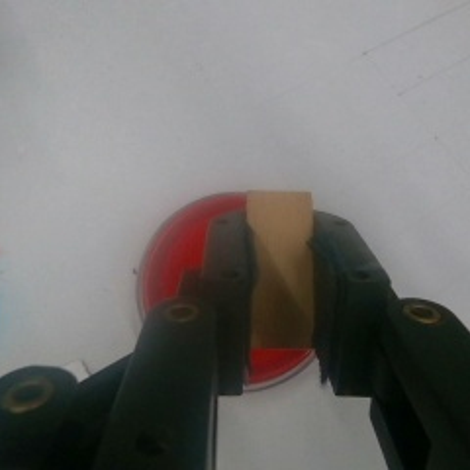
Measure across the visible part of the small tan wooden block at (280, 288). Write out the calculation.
Real size ≈ 3.4 cm
Edges: (280, 192), (280, 347)
Apparent size = 347 - 192 = 155 px
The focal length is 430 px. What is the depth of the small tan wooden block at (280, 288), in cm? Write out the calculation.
Depth = focal length · real size / apparent size = 430 · 3.4 / 155 = 9.4 cm
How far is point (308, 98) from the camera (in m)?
0.22
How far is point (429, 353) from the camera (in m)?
0.06
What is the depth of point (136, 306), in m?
0.18
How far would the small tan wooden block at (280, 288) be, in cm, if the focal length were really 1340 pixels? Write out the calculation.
Depth = focal length · real size / apparent size = 1340 · 3.4 / 155 = 29.4 cm
